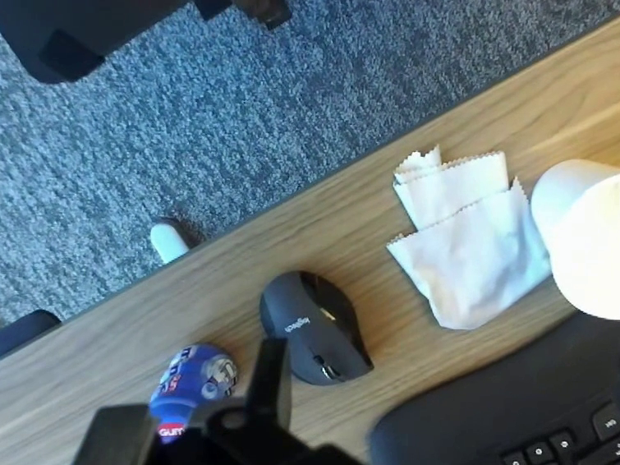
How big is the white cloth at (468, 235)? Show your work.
Actual span ≈ 13.7 cm
Opposite edges: (413, 154), (514, 302)
Span in the image = √((514 − 413)² + (302 − 154)²) = 179 px
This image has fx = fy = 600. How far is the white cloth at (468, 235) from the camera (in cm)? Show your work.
Depth = focal length × actual span ÷ span in the image = 600 × 13.7 ÷ 179 = 45.9 cm
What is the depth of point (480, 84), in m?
1.087
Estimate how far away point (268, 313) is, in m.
0.460
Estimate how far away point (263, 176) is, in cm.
118.2
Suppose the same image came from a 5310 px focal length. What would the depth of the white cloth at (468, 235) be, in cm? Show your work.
Depth = focal length × actual span ÷ span in the image = 5310 × 13.7 ÷ 179 = 406.4 cm
